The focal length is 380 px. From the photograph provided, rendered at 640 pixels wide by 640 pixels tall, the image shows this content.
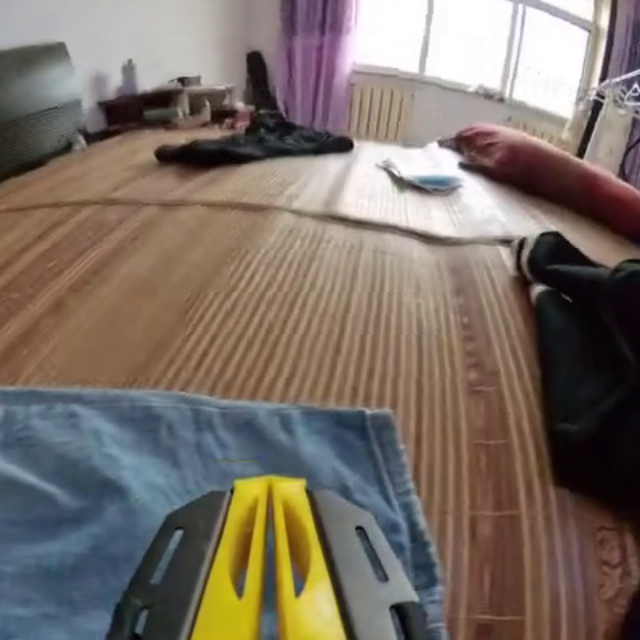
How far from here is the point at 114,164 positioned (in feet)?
3.572

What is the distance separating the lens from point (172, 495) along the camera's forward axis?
213mm

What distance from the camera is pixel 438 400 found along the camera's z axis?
0.328 meters

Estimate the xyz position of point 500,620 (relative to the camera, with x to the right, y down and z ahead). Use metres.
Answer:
(0.122, 0.172, 0.171)

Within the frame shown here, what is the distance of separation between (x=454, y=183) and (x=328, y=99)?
3.493 meters

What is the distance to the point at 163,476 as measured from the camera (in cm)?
22.7

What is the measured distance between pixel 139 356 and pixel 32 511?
183 mm

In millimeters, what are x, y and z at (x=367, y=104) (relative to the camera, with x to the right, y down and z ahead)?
(551, -2329, 3876)

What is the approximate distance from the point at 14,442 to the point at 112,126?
2425mm

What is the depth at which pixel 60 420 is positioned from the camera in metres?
0.247

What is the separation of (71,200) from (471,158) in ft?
3.772

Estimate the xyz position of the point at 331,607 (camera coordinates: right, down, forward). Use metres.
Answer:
(0.004, 0.055, 0.060)

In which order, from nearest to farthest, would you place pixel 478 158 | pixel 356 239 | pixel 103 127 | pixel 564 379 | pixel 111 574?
pixel 111 574 → pixel 564 379 → pixel 356 239 → pixel 478 158 → pixel 103 127

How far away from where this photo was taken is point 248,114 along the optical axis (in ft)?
9.013

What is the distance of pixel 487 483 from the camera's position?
258mm

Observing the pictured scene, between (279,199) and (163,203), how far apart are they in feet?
0.743

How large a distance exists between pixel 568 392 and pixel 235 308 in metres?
0.341

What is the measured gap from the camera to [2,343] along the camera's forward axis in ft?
1.140

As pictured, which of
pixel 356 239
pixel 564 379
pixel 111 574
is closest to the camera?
pixel 111 574

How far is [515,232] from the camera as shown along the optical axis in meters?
0.691

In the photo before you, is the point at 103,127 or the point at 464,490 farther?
the point at 103,127

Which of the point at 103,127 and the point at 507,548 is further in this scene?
the point at 103,127
